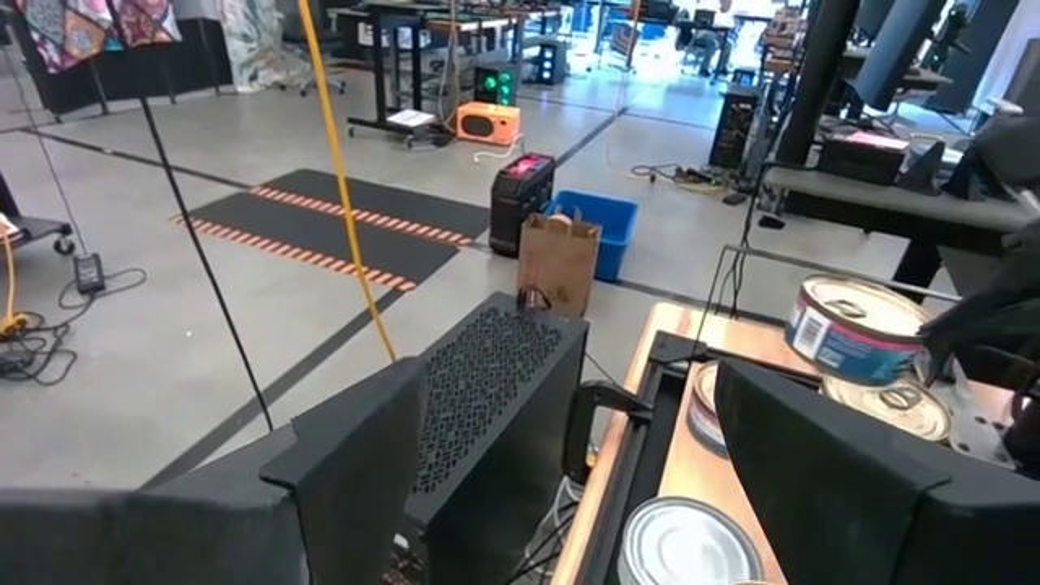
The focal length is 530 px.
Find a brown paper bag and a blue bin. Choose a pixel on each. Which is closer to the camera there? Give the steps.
Brown paper bag: pixel (558, 238), depth ≈ 201.3 cm
Blue bin: pixel (608, 212), depth ≈ 265.7 cm
Comparison: 201.3 < 265.7
Answer: brown paper bag
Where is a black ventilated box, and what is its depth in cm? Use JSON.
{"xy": [504, 363], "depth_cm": 102.0}
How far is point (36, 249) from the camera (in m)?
2.302
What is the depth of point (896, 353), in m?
0.344
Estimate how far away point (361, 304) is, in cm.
214.1
